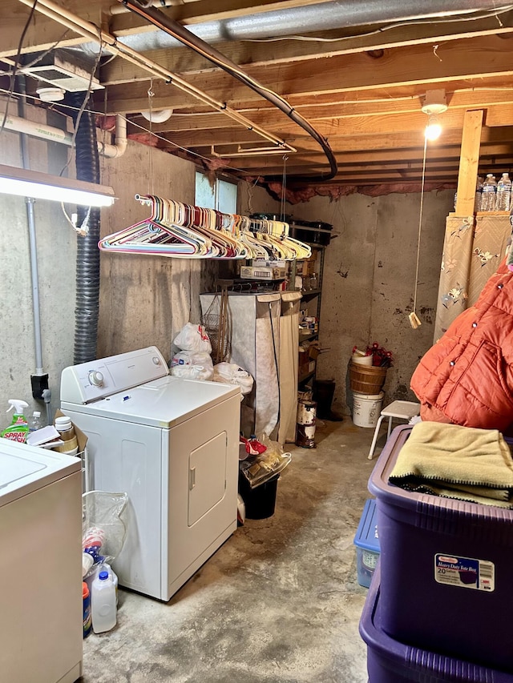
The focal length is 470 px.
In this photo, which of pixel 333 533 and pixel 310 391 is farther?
pixel 310 391

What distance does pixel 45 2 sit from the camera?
133 cm

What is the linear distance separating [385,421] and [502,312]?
364cm

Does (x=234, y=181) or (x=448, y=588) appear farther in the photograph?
(x=234, y=181)

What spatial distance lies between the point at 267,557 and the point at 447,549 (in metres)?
1.84

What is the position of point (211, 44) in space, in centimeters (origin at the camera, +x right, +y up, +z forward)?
(-18, 117, 186)

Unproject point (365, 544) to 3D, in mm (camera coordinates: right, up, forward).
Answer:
(546, -1016, 2355)

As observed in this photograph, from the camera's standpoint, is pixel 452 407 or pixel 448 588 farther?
pixel 452 407

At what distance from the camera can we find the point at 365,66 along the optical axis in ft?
6.87

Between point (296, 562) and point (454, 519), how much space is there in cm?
184

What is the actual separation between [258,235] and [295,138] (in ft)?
2.31

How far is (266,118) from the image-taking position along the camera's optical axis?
9.75 ft

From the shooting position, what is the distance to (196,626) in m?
2.19

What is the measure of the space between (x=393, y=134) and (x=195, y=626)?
3.31 meters

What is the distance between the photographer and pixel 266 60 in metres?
1.88

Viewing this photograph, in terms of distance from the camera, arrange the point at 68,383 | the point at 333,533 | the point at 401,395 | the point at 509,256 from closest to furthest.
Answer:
the point at 509,256 < the point at 68,383 < the point at 333,533 < the point at 401,395

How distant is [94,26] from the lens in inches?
59.4

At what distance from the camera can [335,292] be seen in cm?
549

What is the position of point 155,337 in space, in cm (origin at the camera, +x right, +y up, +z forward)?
(-73, 3, 345)

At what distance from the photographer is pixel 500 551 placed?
106 cm

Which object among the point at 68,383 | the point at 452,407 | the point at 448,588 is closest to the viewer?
the point at 448,588

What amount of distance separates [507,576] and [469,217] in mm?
2131

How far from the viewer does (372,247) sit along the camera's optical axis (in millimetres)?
5250
